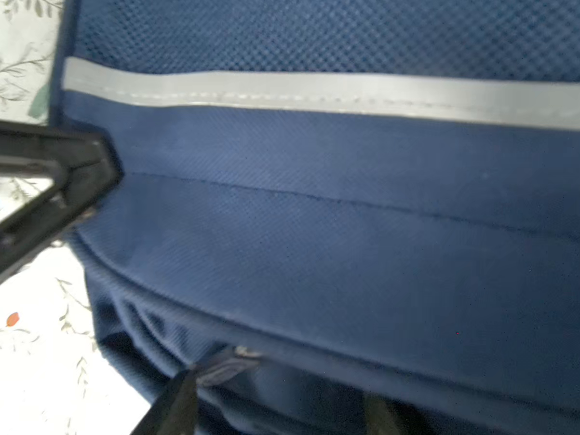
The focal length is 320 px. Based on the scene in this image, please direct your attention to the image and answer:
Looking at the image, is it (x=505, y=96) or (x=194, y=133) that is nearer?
(x=505, y=96)

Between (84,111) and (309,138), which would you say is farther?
(84,111)

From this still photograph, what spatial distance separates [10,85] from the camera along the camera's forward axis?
22.5cm

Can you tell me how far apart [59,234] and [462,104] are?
0.099 meters

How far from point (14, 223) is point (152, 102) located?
0.141 ft

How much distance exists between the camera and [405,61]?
6.3cm

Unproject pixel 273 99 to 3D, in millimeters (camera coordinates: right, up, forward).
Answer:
(-4, 24, 70)

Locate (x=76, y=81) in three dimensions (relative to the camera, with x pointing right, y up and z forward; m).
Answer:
(-0.063, 0.037, 0.093)

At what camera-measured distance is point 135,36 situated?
3.44 inches

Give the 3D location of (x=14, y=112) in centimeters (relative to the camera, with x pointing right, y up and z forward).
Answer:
(-19.5, 7.0, 22.3)

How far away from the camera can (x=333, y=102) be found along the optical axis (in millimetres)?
66

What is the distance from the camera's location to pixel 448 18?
6.1 cm

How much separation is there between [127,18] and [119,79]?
0.054 feet

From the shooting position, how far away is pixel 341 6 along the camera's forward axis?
6.7cm

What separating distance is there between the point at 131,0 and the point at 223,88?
0.140 ft

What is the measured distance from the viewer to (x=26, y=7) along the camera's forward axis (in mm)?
228

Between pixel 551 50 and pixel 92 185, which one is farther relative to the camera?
pixel 92 185

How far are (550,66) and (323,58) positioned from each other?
0.133 feet

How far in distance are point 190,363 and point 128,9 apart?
0.098m

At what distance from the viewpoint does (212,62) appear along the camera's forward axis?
0.077m

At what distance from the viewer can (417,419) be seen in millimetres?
74
